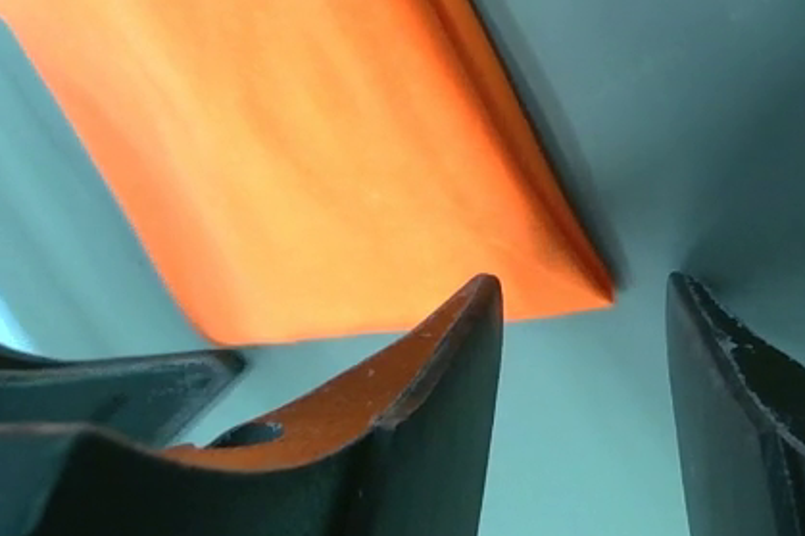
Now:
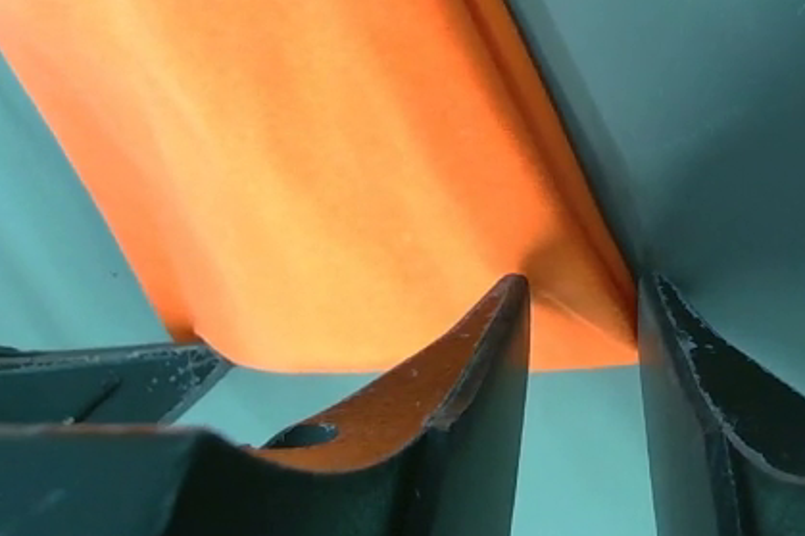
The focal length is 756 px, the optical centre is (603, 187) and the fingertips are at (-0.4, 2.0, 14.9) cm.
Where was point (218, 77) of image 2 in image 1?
[200, 50]
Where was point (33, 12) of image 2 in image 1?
[41, 0]
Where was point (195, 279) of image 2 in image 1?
[197, 256]
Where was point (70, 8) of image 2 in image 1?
out of view
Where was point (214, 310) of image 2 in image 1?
[217, 284]
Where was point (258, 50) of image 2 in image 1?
[233, 23]
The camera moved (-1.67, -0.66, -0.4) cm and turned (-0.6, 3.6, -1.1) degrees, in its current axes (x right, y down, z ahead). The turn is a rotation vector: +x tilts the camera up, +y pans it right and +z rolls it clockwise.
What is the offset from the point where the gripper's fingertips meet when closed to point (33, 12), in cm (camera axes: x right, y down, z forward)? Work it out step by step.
Same point in image 1: (41, 0)
Lens distortion: small
Corrected for the turn = (41, 0) rotated by (0.6, -3.6, 1.1) degrees = (-34, -30)
Shift in x = -34 - 33 = -67 px
Pixels from centre = -34 - 603 = -637 px
Depth = (focal length · move right - pixels from centre · move ahead) / shift = (756 · (-1.67) - (-637) · (-0.4)) / (-67) = (-1262.52 - 254.8) / (-67) = -1517.32 / (-67) = 22.6 cm
Right of the camera ≈ -17.3 cm
Down from the camera ≈ -5.3 cm
From the fingertips = (right, down, depth) - fingertips = (-17.3, -5.3, 22.6) - (-0.4, 2.0, 14.9) = (-16.9, -7.3, 7.7) cm
Would closing now pinch that exact spot? no
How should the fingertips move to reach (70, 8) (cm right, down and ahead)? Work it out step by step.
Same point in image 1: out of view, so can't triangulate
Depth ≈ 21.9 cm
Right of the camera ≈ -15.7 cm
Down from the camera ≈ -5.3 cm
From the fingertips = (right, down, depth) - fingertips = (-15.7, -5.3, 21.9) - (-0.4, 2.0, 14.9) = (-15.3, -7.3, 7.0) cm
Would closing now pinch that exact spot? no
